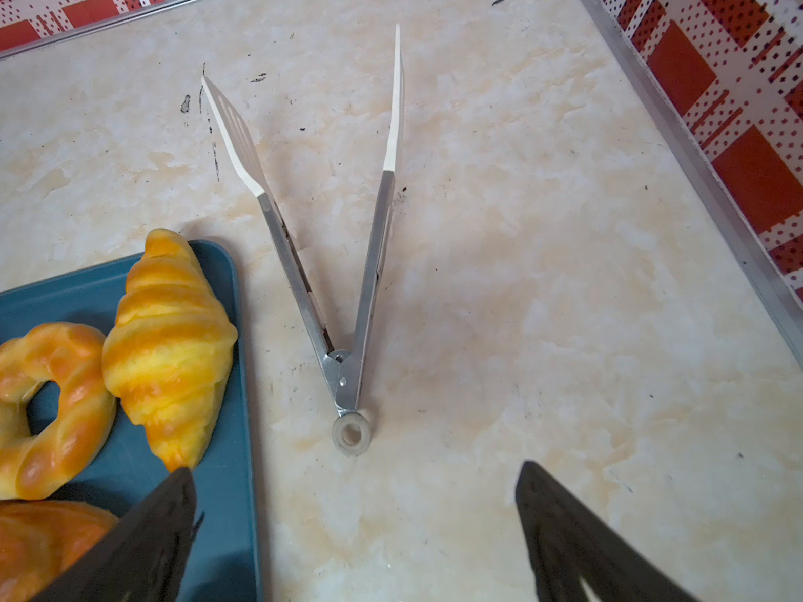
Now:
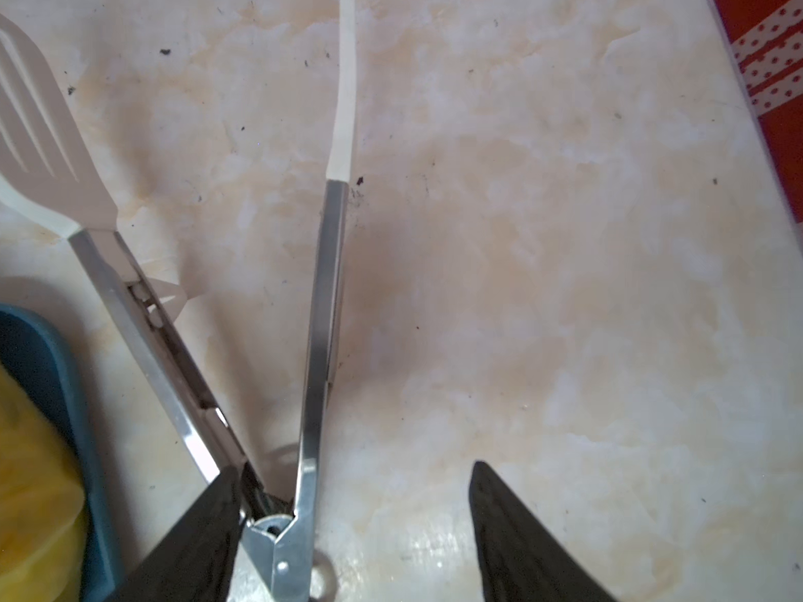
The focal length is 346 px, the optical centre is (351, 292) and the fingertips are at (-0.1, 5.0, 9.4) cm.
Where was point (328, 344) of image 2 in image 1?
[379, 255]
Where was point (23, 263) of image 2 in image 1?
[216, 229]
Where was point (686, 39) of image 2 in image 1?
[619, 109]
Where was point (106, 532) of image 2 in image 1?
[243, 365]
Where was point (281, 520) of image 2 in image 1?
[344, 352]
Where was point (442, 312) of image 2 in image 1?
[452, 261]
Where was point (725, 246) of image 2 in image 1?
[656, 226]
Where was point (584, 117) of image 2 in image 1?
[549, 153]
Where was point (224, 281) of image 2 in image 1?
[321, 241]
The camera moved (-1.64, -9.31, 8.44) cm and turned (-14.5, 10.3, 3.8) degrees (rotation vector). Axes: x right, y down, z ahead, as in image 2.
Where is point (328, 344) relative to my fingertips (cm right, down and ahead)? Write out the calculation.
Match in image 1: (379, 255)
Lens distortion: small
Without the rotation = (379, 255) rotated by (14.5, -10.3, -3.8) degrees = (310, 162)
Parallax in y = 162 - 344 = -182 px
Pixels from centre = 162 - 292 = -130 px
Depth = (focal length · move down - pixels from centre · move ahead) / parallax = (346 · (-9.31) - (-130) · 8.44) / (-182) = (-3221.26 - (-1097.2)) / (-182) = -2124.06 / (-182) = 11.7 cm
Right of the camera = (x - centre x) · depth / focal length = (328 - 351) · 11.7 / 346 = -0.8 cm
Down from the camera = (y - centre y) · depth / focal length = (344 - 292) · 11.7 / 346 = 1.8 cm
From the fingertips = (right, down, depth) - fingertips = (-0.8, 1.8, 11.7) - (-0.1, 5.0, 9.4) = (-0.7, -3.2, 2.3) cm
Between the fingers? no
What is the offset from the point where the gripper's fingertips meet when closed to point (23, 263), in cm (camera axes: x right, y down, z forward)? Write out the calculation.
Match in image 1: (216, 229)
Lens distortion: small
Without the rotation = (216, 229) rotated by (14.5, -10.3, -3.8) degrees = (114, 134)
Parallax in y = 134 - 263 = -129 px
Pixels from centre = 134 - 292 = -158 px
Depth = (focal length · move down - pixels from centre · move ahead) / parallax = (346 · (-9.31) - (-158) · 8.44) / (-129) = (-3221.26 - (-1333.52)) / (-129) = -1887.74 / (-129) = 14.6 cm
Right of the camera = (x - centre x) · depth / focal length = (23 - 351) · 14.6 / 346 = -13.8 cm
Down from the camera = (y - centre y) · depth / focal length = (263 - 292) · 14.6 / 346 = -1.2 cm
From the fingertips = (right, down, depth) - fingertips = (-13.8, -1.2, 14.6) - (-0.1, 5.0, 9.4) = (-13.7, -6.2, 5.2) cm
Between the fingers? no
